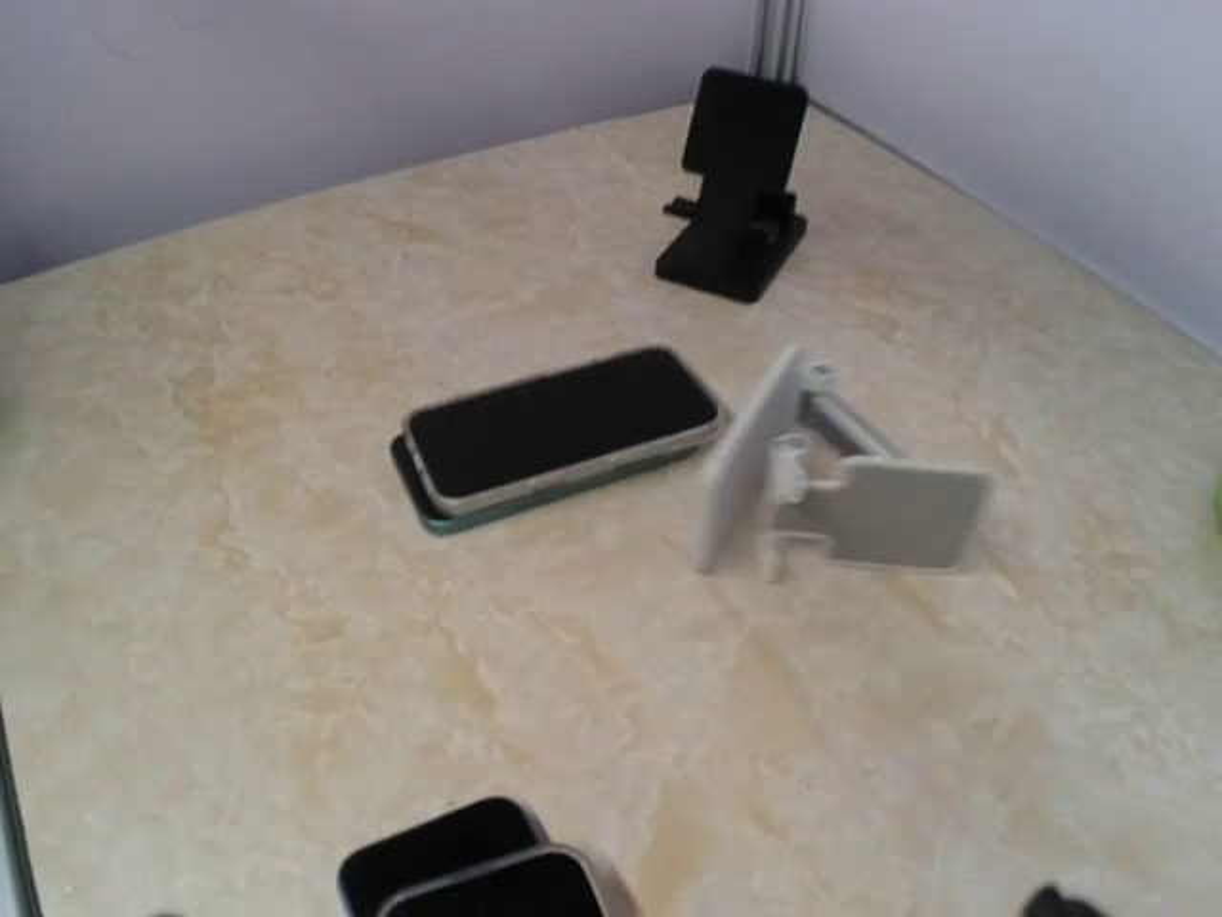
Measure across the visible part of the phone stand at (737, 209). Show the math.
Actual size: about 13.3 cm
Edge pixels: (714, 294), (774, 82)
Size in pixels = sqrt((774 - 714)^2 + (294 - 82)^2) = 220 px
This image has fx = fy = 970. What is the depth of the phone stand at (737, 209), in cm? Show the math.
Distance from the camera = focal length * actual size / size in pixels = 970 * 13.3 / 220 = 58.6 cm
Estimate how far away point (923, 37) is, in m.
0.738
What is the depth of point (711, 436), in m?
0.476
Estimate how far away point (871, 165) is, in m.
0.750
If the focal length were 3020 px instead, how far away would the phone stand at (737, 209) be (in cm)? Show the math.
Distance from the camera = focal length * actual size / size in pixels = 3020 * 13.3 / 220 = 182.6 cm
